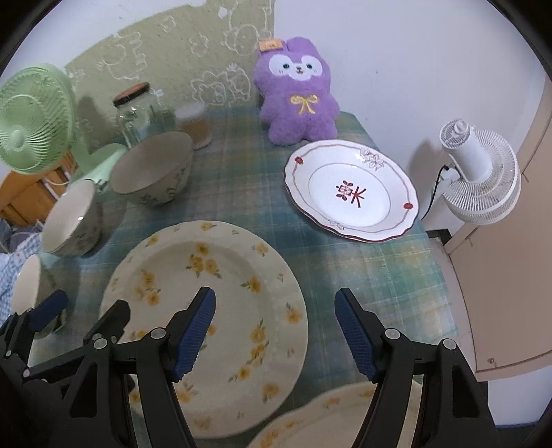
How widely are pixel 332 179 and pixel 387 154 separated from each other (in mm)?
402

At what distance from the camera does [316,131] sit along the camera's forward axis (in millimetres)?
313

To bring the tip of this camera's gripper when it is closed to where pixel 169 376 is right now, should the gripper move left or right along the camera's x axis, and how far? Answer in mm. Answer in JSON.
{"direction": "left", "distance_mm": 38}

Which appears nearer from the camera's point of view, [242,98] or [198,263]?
[198,263]

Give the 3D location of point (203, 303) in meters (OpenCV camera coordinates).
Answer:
(-0.035, 0.033, 0.097)

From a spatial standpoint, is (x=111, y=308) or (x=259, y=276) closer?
(x=111, y=308)

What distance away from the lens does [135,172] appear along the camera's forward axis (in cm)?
25.1

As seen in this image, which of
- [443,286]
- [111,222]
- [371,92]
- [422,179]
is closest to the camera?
[443,286]

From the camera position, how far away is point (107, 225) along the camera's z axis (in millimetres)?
257

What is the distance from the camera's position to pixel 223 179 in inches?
11.52

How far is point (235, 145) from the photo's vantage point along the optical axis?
33.8 cm

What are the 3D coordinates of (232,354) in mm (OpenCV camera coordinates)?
(-37, 103, 164)

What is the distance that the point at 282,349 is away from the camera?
146 mm

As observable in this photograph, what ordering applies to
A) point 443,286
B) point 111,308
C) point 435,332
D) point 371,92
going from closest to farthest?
1. point 111,308
2. point 435,332
3. point 443,286
4. point 371,92

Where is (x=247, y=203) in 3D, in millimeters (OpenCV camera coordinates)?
(-33, -42, 266)

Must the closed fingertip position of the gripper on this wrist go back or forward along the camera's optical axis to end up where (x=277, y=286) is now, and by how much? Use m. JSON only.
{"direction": "forward", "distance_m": 0.045}

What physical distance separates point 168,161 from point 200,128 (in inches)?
3.57

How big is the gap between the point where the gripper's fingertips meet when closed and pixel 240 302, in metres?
0.072

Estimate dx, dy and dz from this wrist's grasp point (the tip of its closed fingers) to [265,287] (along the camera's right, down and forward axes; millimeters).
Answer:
(-8, 7, 48)

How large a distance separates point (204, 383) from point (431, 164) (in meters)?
0.828

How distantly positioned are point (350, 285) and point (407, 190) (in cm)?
15.4

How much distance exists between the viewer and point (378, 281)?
0.206m

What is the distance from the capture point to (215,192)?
27.9cm

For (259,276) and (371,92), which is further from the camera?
(371,92)

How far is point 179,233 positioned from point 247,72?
1.179ft

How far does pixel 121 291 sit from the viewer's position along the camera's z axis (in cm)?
17.3

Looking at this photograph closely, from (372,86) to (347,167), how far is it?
279 mm
